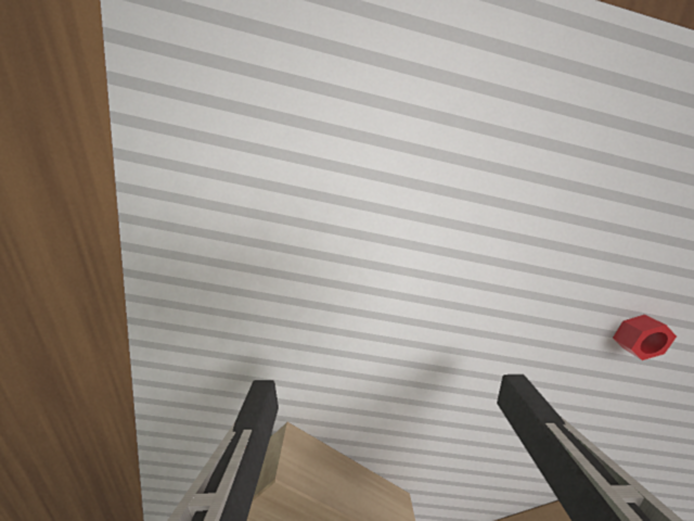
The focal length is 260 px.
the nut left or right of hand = Right.
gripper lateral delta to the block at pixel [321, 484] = 21 mm left.
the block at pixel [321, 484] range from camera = 95 mm.
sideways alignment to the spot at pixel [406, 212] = 6 mm right.
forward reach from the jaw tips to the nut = 16 mm.
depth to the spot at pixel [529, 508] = 129 mm.
